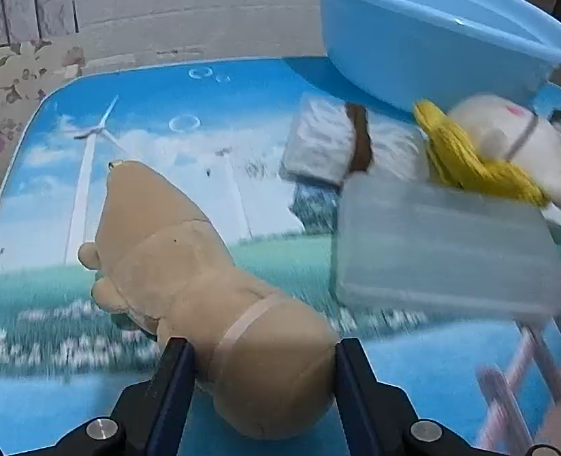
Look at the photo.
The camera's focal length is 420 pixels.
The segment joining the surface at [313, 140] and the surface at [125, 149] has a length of 12 centimetres.
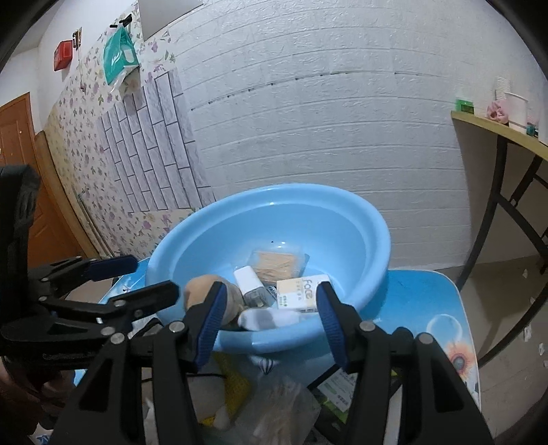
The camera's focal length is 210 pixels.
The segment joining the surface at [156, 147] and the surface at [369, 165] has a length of 80 centimetres.
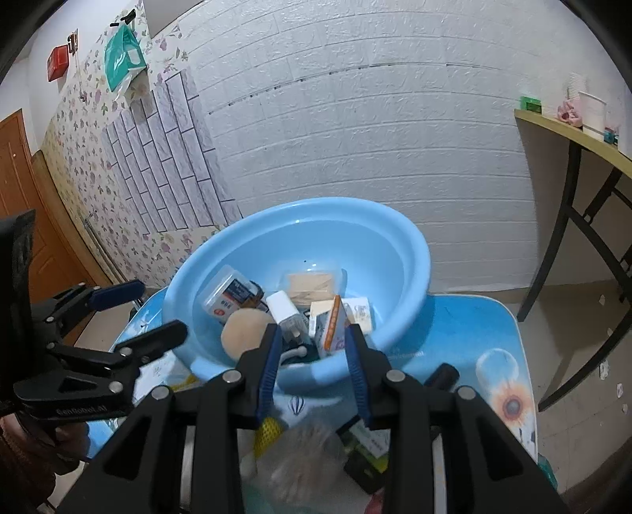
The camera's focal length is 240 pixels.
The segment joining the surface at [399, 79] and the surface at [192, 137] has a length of 63 centimetres.
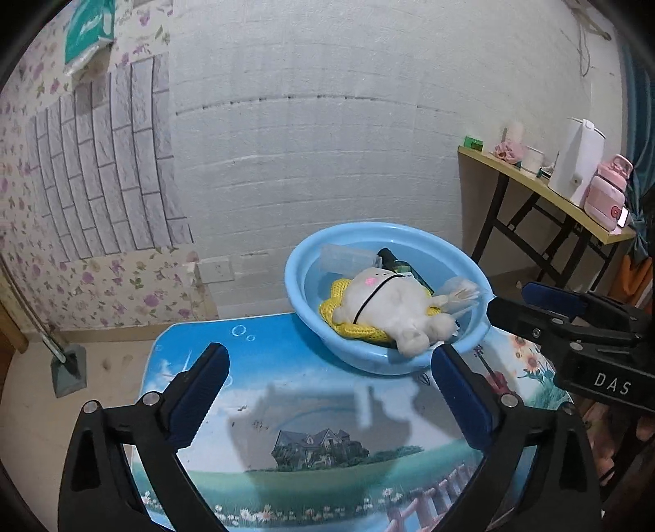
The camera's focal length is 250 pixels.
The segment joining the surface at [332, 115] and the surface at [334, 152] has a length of 11 centimetres.
